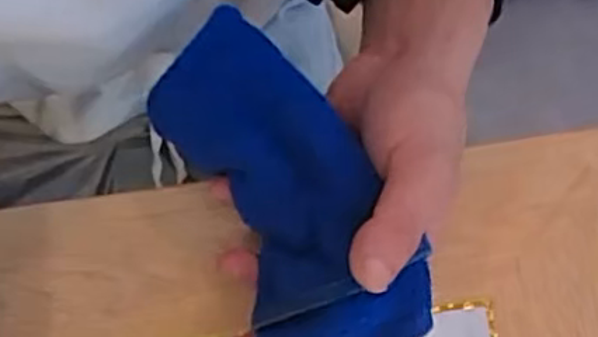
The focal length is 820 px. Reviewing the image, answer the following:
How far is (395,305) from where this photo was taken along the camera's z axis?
0.31 meters

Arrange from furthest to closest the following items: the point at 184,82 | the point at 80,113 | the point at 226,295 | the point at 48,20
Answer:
the point at 80,113 → the point at 226,295 → the point at 184,82 → the point at 48,20

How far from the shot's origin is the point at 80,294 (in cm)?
40.2

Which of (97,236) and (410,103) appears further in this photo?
(97,236)

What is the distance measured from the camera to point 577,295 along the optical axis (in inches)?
14.75

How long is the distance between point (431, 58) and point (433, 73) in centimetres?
1.1

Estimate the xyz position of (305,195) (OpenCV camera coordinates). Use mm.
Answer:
(3, 11, 324)

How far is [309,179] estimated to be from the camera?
0.32 meters

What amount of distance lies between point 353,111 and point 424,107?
0.04 m

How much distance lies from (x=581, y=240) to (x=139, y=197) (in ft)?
0.71

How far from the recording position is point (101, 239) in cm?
40.7

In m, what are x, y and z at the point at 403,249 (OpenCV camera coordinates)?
(0.038, 0.030, 0.298)

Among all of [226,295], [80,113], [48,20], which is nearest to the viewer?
[48,20]

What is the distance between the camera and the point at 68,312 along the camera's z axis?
1.311 ft

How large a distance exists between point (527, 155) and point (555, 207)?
0.095 ft

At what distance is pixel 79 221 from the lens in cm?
41.2

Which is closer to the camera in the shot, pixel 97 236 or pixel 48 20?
pixel 48 20

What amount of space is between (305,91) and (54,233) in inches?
6.21

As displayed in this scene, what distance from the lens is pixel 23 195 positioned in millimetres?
640

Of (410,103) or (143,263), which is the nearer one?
(410,103)

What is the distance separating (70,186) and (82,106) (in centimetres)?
9.3

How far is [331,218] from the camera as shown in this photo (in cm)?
31.8

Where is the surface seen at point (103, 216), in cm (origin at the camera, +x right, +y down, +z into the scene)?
(-9.7, 2.4, 41.0)
